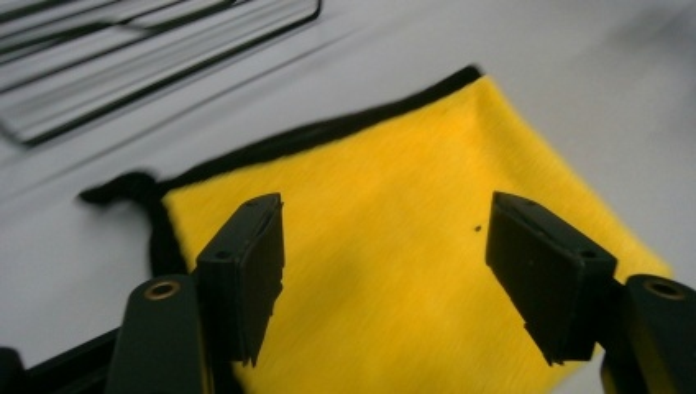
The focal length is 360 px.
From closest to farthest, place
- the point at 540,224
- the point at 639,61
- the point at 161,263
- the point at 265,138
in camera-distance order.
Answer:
the point at 540,224, the point at 161,263, the point at 265,138, the point at 639,61

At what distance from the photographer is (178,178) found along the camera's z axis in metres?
0.18

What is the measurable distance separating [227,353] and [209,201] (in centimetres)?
11.7

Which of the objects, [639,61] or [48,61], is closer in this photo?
[48,61]

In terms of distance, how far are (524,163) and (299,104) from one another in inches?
5.36

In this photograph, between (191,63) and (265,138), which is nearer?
(265,138)

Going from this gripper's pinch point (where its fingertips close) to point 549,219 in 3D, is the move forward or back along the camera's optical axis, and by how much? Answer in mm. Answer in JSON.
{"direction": "back", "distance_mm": 31}

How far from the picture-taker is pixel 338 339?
150mm

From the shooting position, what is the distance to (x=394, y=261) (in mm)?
171

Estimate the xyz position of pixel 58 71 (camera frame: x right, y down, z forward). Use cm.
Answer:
(-17.1, -7.4, 20.9)

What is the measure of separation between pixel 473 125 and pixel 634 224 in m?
0.10

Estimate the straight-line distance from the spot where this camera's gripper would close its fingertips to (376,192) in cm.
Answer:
7.4

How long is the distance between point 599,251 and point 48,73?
27.7 centimetres

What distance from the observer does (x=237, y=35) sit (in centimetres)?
24.2

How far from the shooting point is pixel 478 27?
27.7cm

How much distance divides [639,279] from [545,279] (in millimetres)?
16

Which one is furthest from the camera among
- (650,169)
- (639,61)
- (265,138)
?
(639,61)

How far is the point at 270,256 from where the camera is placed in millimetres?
84

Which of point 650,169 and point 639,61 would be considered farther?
point 639,61

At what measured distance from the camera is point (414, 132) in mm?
209

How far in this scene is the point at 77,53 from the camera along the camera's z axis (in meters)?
0.22

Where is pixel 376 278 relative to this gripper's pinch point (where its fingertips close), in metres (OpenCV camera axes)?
(0.004, 0.030, 0.052)

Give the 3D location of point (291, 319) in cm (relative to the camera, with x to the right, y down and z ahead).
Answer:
(-2.4, 5.2, 15.2)

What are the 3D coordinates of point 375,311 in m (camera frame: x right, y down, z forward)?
(0.012, 0.050, 0.158)

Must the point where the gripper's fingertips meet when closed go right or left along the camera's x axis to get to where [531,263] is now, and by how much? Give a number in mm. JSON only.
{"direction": "right", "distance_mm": 31}

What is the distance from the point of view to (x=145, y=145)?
0.19 meters

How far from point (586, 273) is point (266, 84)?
20.2 centimetres
